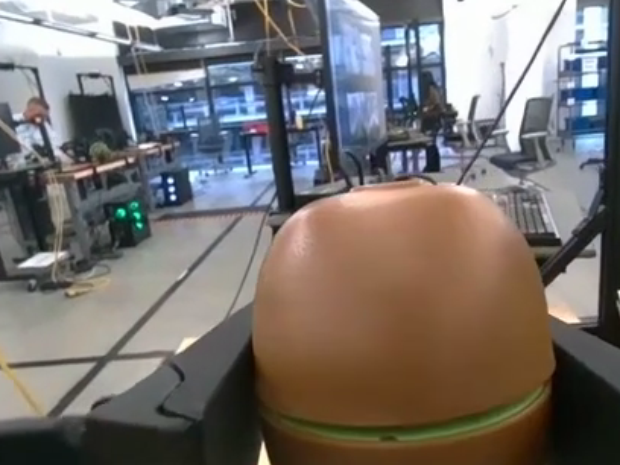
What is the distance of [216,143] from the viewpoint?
6054 mm

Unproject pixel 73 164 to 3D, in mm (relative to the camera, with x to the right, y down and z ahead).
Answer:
(-2058, -590, 4534)

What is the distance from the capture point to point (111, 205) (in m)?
4.938

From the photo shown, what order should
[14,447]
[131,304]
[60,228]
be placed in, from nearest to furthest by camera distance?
1. [14,447]
2. [131,304]
3. [60,228]

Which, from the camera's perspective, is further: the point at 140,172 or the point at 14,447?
the point at 140,172

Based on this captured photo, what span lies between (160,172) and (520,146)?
13.154 ft

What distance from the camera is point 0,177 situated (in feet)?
12.656

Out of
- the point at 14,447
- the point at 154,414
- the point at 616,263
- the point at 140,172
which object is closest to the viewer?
the point at 14,447

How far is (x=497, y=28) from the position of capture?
5547 mm

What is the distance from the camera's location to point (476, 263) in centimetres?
7.3

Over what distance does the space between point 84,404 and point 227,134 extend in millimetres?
4155

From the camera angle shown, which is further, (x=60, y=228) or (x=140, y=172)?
(x=140, y=172)

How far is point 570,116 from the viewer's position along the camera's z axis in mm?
5216

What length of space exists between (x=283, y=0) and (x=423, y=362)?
6.477 meters

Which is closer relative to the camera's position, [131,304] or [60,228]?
[131,304]

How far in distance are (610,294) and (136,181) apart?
542.8cm

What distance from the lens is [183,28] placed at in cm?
592.1

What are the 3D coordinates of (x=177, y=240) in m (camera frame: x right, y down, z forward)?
(-1.290, 0.085, 4.971)

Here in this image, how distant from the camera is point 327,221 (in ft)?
0.261

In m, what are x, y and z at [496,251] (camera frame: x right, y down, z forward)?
(0.029, 0.003, 0.075)

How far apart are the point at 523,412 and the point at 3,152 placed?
15.276 ft

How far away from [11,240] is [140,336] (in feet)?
7.194

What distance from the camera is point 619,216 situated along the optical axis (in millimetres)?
674
